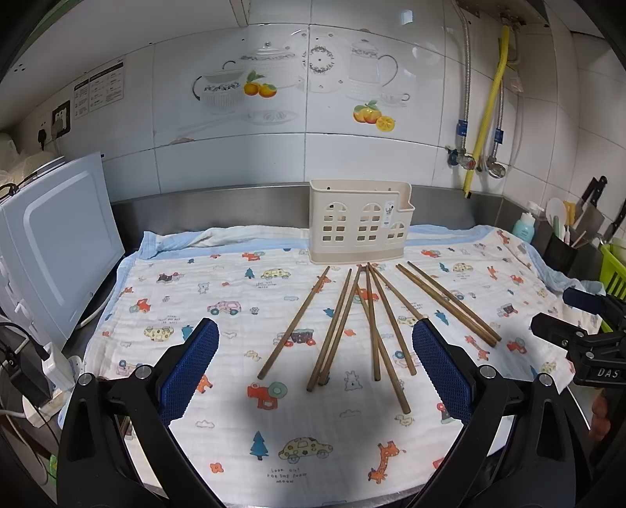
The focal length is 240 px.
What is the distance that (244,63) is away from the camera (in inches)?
13.76

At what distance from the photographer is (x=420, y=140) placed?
495 millimetres

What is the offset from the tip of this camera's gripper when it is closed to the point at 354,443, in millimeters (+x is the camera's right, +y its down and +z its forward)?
(39, 155, 52)

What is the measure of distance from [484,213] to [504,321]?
1.421 feet

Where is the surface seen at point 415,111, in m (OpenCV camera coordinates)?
(0.230, -0.326, 0.455)

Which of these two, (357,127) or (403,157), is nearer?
(357,127)

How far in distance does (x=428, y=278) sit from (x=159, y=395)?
44.1 centimetres

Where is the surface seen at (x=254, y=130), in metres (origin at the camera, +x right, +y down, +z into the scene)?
(-0.124, -0.246, 0.432)

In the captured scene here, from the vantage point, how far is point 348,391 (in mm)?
237

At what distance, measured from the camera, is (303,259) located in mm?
456

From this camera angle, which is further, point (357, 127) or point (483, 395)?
point (357, 127)

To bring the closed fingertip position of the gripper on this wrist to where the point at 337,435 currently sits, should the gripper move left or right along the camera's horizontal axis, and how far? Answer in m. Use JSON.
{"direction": "right", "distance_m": 0.023}

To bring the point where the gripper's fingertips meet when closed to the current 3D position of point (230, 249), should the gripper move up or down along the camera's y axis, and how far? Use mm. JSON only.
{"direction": "up", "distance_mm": 42}

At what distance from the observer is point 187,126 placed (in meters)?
0.40

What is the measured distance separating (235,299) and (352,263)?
22.1 cm

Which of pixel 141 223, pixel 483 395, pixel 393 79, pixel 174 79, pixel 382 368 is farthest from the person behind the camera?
pixel 141 223

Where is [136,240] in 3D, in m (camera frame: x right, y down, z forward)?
(-0.434, -0.028, 0.466)

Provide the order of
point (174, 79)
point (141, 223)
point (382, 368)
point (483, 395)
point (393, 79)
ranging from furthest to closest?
1. point (141, 223)
2. point (393, 79)
3. point (174, 79)
4. point (382, 368)
5. point (483, 395)

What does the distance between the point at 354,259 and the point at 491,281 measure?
0.30m

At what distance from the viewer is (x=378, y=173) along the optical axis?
52.6 centimetres

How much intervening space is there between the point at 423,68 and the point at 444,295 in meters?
0.51

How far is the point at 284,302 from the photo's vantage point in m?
0.36

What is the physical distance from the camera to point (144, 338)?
26.4 centimetres

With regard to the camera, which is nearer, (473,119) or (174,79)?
(174,79)

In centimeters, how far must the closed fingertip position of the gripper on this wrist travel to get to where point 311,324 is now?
20.2

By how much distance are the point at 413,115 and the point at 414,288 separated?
0.39 m

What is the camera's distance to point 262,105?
1.331ft
